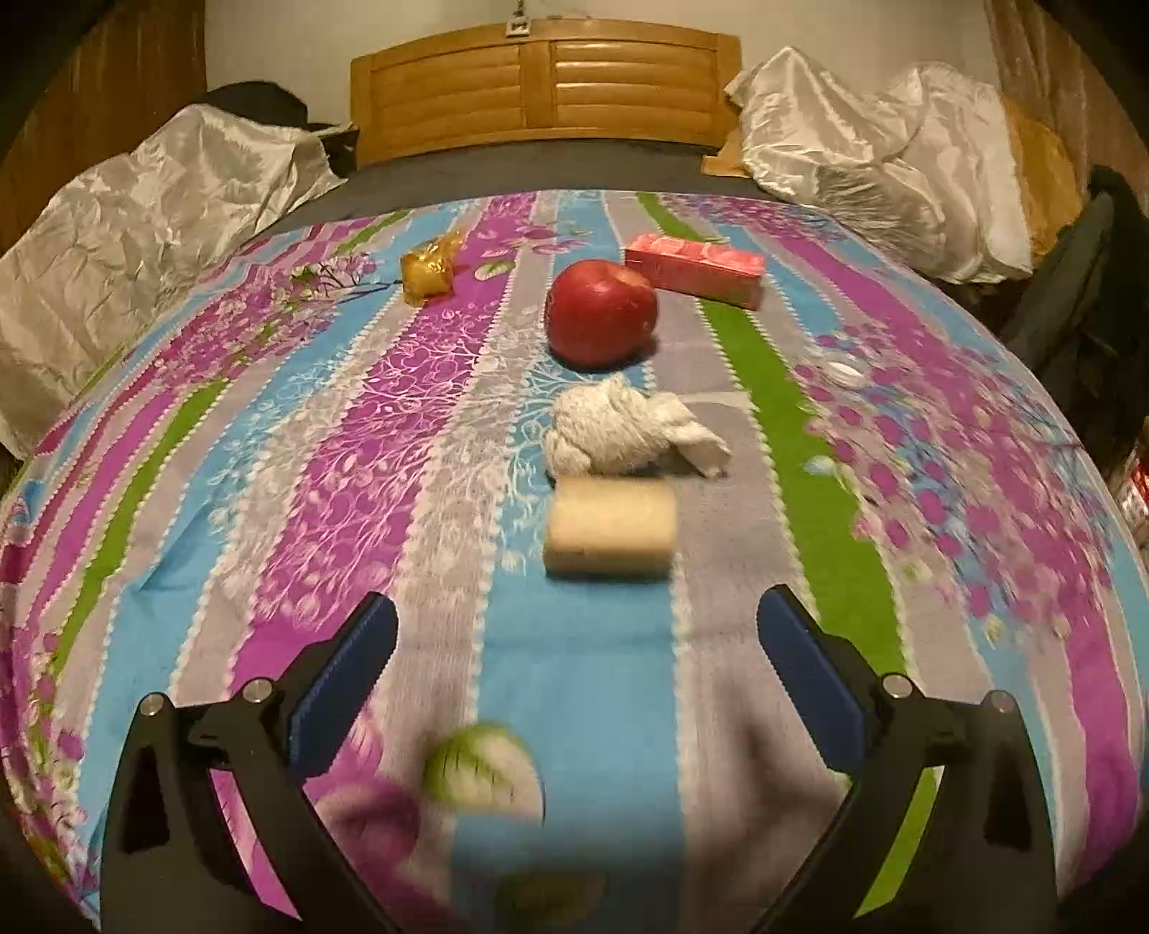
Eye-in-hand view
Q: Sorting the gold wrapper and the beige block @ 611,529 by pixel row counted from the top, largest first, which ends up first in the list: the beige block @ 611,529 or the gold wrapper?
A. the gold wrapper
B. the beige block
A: B
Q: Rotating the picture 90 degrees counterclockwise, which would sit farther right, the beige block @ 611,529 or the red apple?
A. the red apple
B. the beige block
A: B
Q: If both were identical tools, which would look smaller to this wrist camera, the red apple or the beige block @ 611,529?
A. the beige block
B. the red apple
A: B
